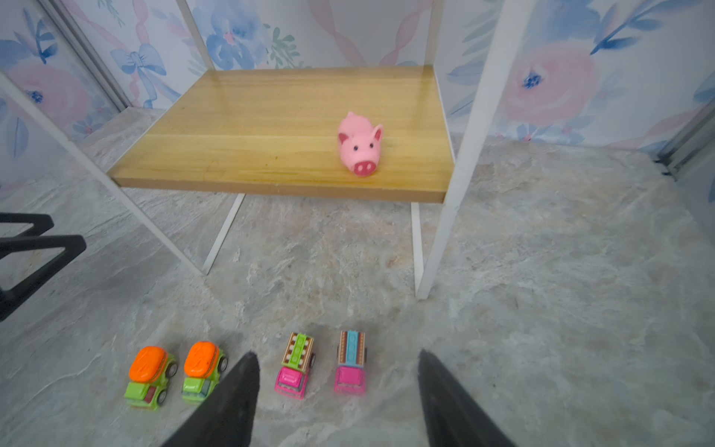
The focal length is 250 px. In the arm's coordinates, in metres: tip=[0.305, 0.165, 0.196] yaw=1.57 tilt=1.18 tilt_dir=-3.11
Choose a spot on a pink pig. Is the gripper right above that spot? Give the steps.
Pink pig: at (361, 137)
Where the gripper would land: (351, 418)
Gap right in the picture ≈ 0.019 m
Gap up in the picture ≈ 0.132 m
Picture right, in the arm's axes = (cos(yaw), sin(yaw)) = (cos(1.57), sin(1.57)) = (0.001, 1.000)
Picture up, in the arm's axes = (-sin(yaw), cos(yaw)) = (-1.000, 0.001)
Move = gap right · picture right + gap up · picture up = 0.019 · (0.001, 1.000) + 0.132 · (-1.000, 0.001) = (-0.132, 0.019) m
Target = tip + move = (0.305, 0.165) + (-0.132, 0.019) = (0.173, 0.184) m
Distance to move = √((-0.132)² + 0.019²) = 0.133 m
Lined up (within 0.02 m)? 0.133 ≥ 0.02, so no
